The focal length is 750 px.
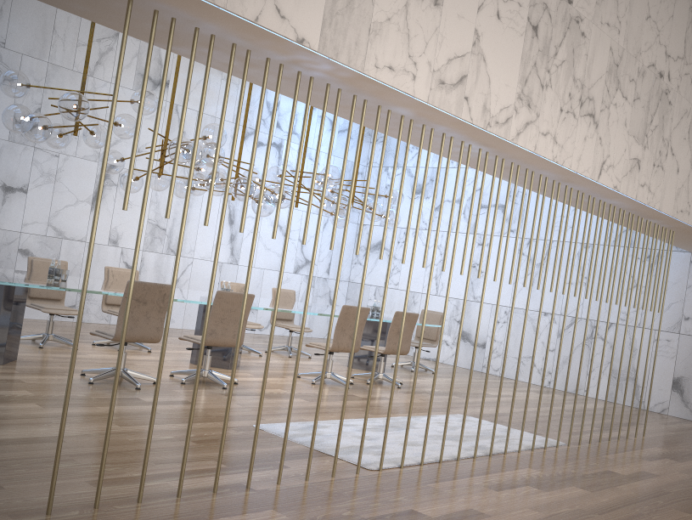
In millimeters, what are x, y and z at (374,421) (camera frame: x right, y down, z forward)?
(272, 1516, 7028)

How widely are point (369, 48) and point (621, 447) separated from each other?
537cm

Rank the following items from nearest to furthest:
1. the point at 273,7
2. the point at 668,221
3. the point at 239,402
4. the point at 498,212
the point at 273,7 → the point at 239,402 → the point at 668,221 → the point at 498,212

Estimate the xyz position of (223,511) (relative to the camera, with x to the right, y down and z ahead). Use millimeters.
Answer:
(-641, 1318, 3956)

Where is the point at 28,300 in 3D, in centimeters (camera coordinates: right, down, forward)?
(-374, 48, 901)

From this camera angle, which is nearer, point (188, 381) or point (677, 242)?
point (188, 381)

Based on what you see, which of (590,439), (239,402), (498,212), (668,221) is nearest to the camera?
(239,402)

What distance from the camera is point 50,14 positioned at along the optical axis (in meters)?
11.1

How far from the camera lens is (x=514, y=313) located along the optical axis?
43.5 ft

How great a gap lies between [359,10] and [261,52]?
61cm

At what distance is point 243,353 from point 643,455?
5792mm

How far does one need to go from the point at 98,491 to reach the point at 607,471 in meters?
4.44

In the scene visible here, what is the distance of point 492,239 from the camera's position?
601 cm

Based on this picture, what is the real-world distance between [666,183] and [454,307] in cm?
671

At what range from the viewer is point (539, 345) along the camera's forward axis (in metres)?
12.9

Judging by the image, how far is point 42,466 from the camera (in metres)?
4.28

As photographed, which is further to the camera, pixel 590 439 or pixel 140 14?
pixel 590 439

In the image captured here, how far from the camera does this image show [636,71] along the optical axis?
7017 mm

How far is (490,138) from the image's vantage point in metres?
5.58

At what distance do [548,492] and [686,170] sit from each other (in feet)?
14.7

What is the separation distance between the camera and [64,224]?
37.8ft

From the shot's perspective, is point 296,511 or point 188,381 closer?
point 296,511

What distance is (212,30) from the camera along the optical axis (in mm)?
4046
